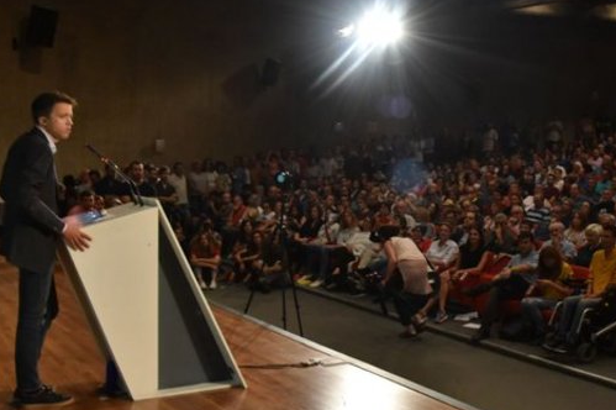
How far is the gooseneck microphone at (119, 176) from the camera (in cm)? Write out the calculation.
Opposite edges: (90, 144), (143, 204)
Real span across the line of sight: about 30.4 cm
Span in pixels = sqrt((143 - 90)^2 + (204 - 144)^2) = 80 px
Focal length: about 810 px
Distance from the camera = focal length * real span / span in pixels = 810 * 30.4 / 80 = 307.8 cm
